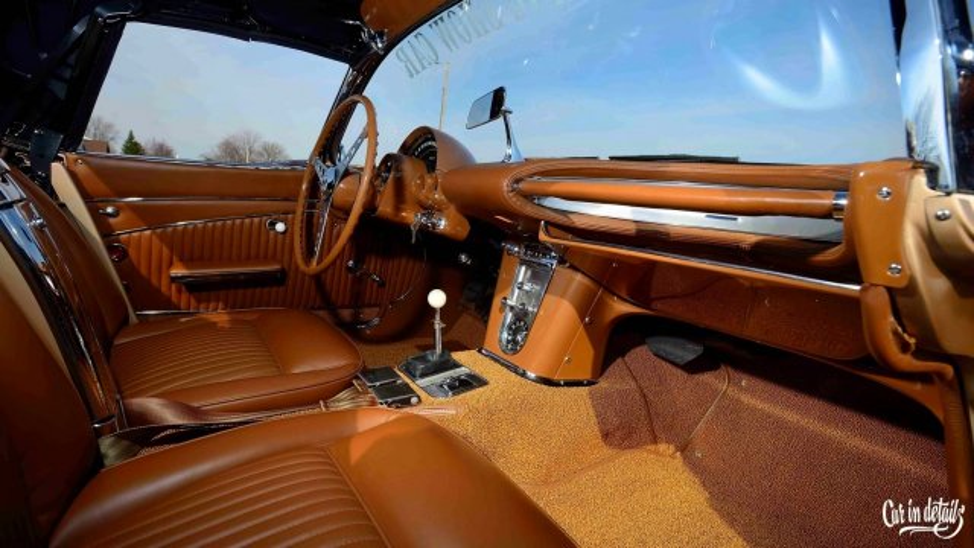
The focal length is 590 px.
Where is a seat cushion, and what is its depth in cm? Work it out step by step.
Location: (236, 360)
Endpoints: (111, 360), (361, 360)
Size in pixels = 361 - 111 = 250 px
Real size ≈ 49.5 cm
Distance = focal length * real size / size in pixels = 590 * 49.5 / 250 = 116.8 cm
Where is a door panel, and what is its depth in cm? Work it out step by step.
Location: (227, 236)
Endpoints: (81, 194), (416, 282)
Size in pixels = sqrt((416 - 81)^2 + (282 - 194)^2) = 346 px
Real size ≈ 99.3 cm
Distance = focal length * real size / size in pixels = 590 * 99.3 / 346 = 169.3 cm
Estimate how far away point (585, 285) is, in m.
1.247
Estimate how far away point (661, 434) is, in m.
1.255
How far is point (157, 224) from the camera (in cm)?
163.7
